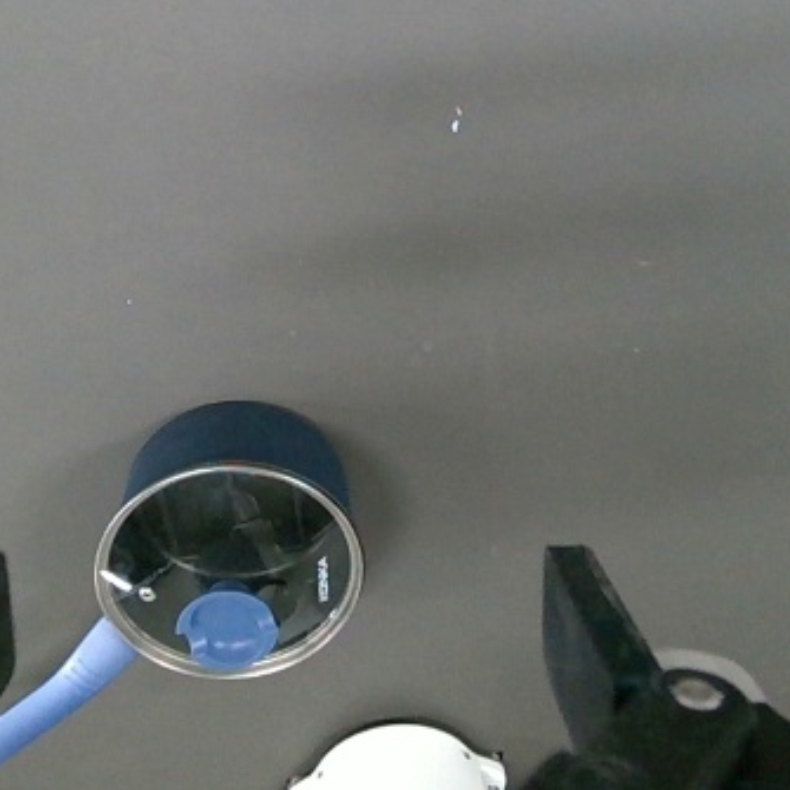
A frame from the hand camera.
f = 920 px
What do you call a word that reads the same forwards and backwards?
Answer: It's called a palindrome.
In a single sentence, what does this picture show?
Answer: It shows a dark-blue cooking pot with a lid on a grey surface, seen from above by a robot's camera.
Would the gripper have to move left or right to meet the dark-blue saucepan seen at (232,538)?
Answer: Left
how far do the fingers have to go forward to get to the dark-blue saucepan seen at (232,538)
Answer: 16.4 inches
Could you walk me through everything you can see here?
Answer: A navy saucepan with a clear lid, a blue knob and a light-blue handle stands on a plain grey surface. Black gripper parts and a rounded white piece show along the bottom of the view. The rest of the surface is mostly empty, apart from a few tiny specks.
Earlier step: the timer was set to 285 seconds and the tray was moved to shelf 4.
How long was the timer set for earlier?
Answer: 285 seconds
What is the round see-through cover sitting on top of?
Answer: Saucepan
